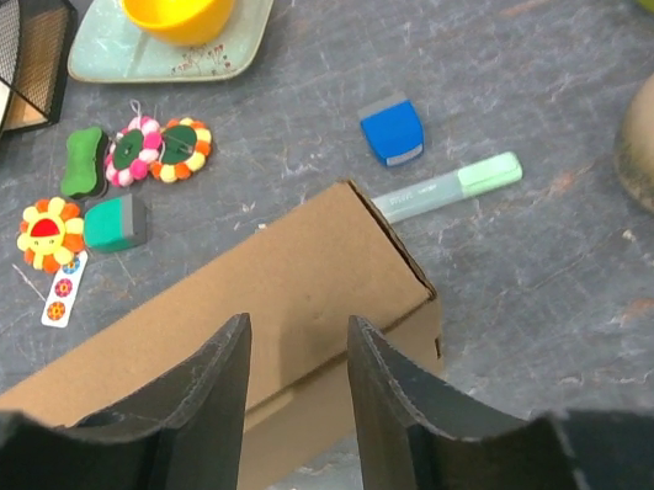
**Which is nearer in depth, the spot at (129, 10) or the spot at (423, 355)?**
Between the spot at (423, 355) and the spot at (129, 10), the nearer to the camera turns out to be the spot at (423, 355).

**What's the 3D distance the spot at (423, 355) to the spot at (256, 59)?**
Going straight from the spot at (423, 355) to the spot at (256, 59) covers 35.7cm.

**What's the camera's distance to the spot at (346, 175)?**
In camera coordinates, the spot at (346, 175) has a depth of 40.0cm.

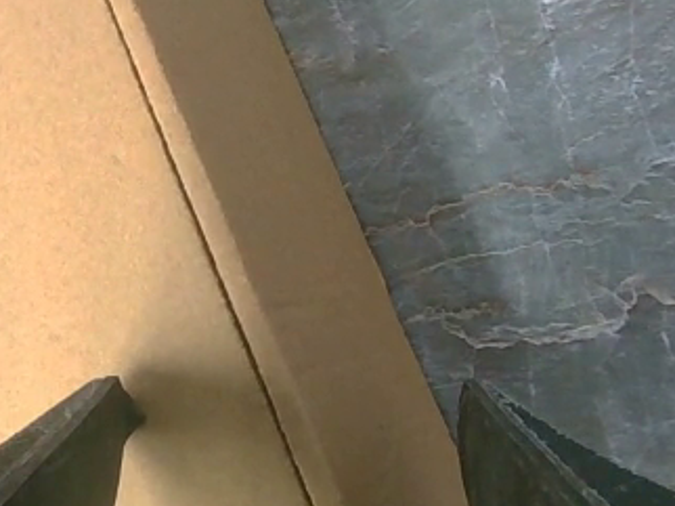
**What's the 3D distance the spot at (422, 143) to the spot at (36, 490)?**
Going straight from the spot at (422, 143) to the spot at (36, 490) covers 11.9cm.

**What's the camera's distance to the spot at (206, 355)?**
In camera coordinates, the spot at (206, 355) has a depth of 14.2cm.

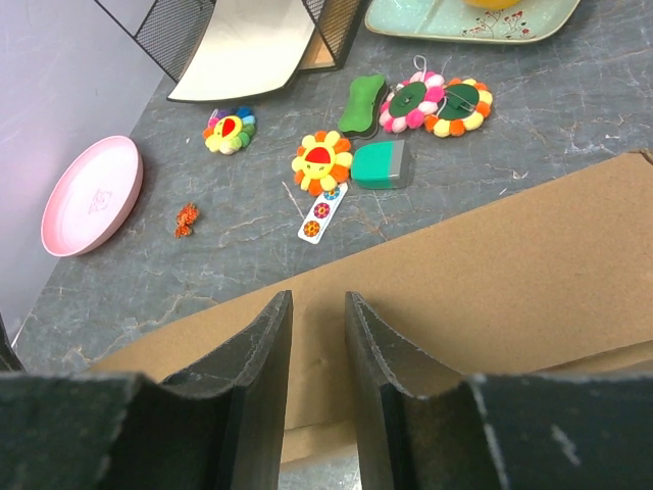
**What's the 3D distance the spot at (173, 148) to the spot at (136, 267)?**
Going straight from the spot at (173, 148) to the spot at (136, 267) covers 18.3cm.

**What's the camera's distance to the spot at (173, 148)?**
In camera coordinates, the spot at (173, 148) has a depth of 57.3cm.

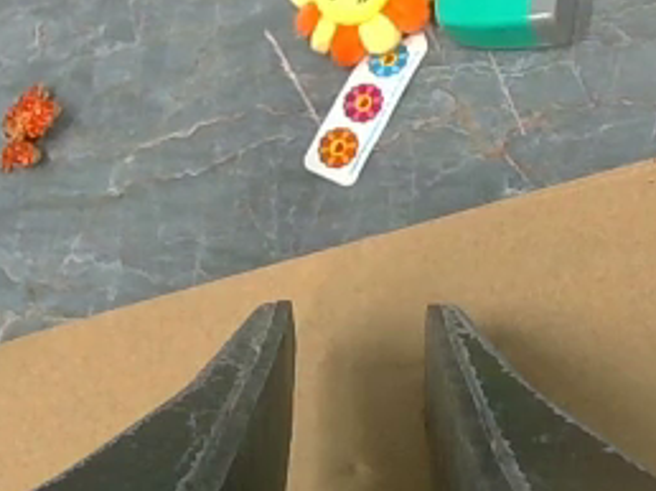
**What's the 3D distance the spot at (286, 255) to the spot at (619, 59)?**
Going straight from the spot at (286, 255) to the spot at (619, 59) covers 15.0cm.

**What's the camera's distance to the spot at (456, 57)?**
In camera coordinates, the spot at (456, 57) has a depth of 39.6cm.

